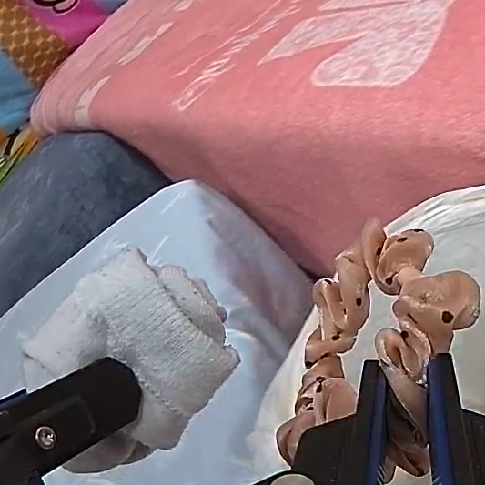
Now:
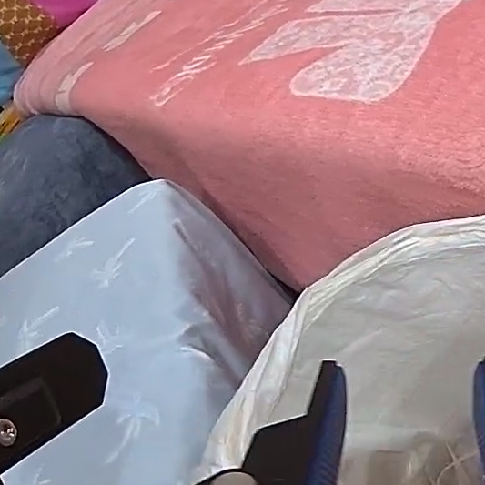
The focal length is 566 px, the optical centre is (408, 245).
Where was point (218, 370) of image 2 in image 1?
[261, 349]
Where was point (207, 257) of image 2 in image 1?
[241, 249]
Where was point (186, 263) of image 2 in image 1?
[222, 253]
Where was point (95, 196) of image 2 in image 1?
[119, 206]
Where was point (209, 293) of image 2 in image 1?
[246, 280]
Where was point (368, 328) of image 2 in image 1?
hidden
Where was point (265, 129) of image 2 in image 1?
[290, 121]
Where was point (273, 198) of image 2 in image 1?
[301, 189]
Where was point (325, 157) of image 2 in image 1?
[351, 142]
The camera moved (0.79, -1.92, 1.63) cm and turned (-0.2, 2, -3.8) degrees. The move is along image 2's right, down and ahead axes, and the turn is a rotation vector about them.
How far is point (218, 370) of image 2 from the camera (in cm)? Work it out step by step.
Same point in image 1: (261, 349)
Lens distortion: too large to triangulate
Depth ≈ 33.8 cm
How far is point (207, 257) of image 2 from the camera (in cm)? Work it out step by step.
Same point in image 1: (241, 249)
Lens distortion: too large to triangulate
Depth ≈ 46.3 cm
